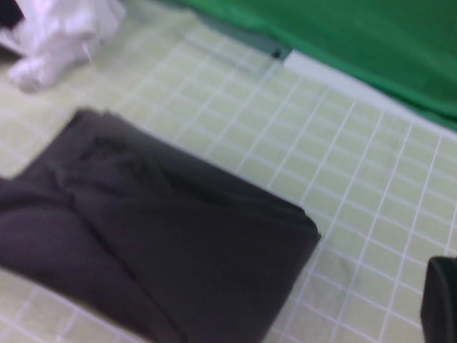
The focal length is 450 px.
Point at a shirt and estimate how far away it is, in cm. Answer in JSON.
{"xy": [140, 233], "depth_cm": 48.1}
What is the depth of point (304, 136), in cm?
63.6
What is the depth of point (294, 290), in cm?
50.2
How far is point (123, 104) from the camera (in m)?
0.608
